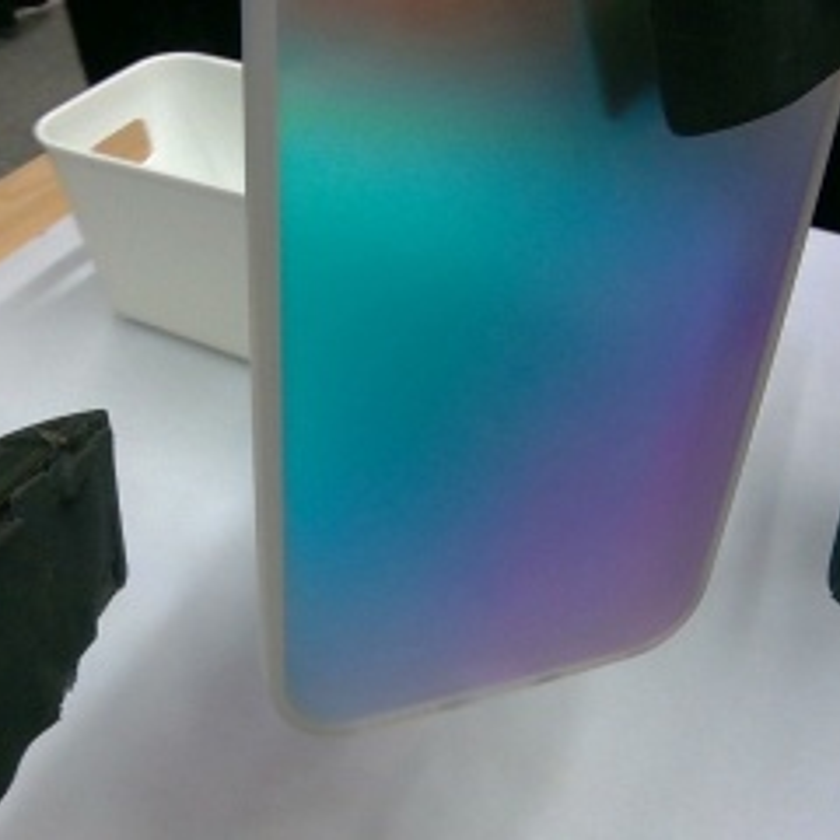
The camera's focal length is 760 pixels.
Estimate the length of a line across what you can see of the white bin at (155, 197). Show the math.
Physical size ~ 11.8 cm
Opposite edges: (138, 65), (144, 320)
Size in pixels = sqrt((144 - 138)**2 + (320 - 65)**2) = 255 px
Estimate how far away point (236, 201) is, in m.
0.274
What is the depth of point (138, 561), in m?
0.278
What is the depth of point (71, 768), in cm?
22.8
